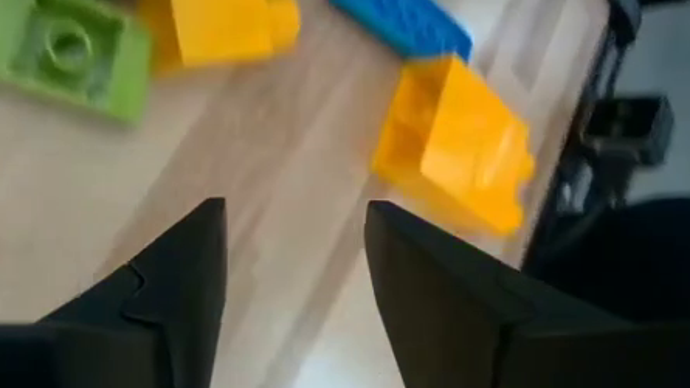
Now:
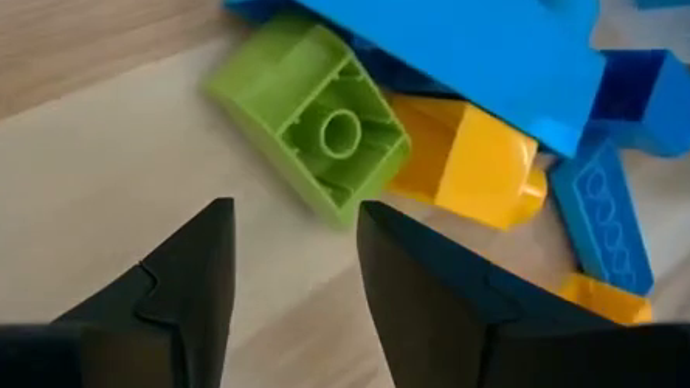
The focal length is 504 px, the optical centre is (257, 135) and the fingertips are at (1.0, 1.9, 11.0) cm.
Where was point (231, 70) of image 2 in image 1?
out of view
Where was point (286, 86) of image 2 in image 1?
[2, 30]
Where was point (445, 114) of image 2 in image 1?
out of view
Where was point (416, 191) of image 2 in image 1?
[173, 63]
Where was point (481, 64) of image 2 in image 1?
out of view
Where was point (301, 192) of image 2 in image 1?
[86, 115]
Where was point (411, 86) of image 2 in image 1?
out of view
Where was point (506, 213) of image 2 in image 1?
[266, 42]
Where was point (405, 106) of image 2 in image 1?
out of view
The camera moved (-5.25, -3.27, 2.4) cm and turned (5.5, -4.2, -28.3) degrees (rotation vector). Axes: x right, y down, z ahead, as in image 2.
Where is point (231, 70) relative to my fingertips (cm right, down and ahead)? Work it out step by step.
Match in image 1: out of view, so can't triangulate
Estimated depth ~ 13.5 cm
Right of the camera = (x - centre x) * depth / focal length = (231 - 257) * 13.5 / 504 = -0.7 cm
Down from the camera = (y - centre y) * depth / focal length = (70 - 135) * 13.5 / 504 = -1.7 cm
From the fingertips = (right, down, depth) - fingertips = (-0.7, -1.7, 13.5) - (1.0, 1.9, 11.0) = (-1.7, -3.6, 2.5) cm
Between the fingers? no
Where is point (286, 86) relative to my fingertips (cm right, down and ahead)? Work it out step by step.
Match in image 1: (2, 30)
Lens distortion: small
Without the rotation = (2, 30) rotated by (-5.5, 4.2, 28.3) degrees = (115, -13)
Shift in x = 115 - 286 = -171 px
Pixels from centre = 115 - 257 = -142 px
Depth = (focal length * move right - pixels from centre * move ahead) / shift = (504 * (-5.25) - (-142) * 2.4) / (-171) = (-2646 - (-340.8)) / (-171) = -2305.2 / (-171) = 13.5 cm
Right of the camera = (x - centre x) * depth / focal length = (286 - 257) * 13.5 / 504 = 0.8 cm
Down from the camera = (y - centre y) * depth / focal length = (86 - 135) * 13.5 / 504 = -1.3 cm
From the fingertips = (right, down, depth) - fingertips = (0.8, -1.3, 13.5) - (1.0, 1.9, 11.0) = (-0.2, -3.2, 2.5) cm
Between the fingers? no
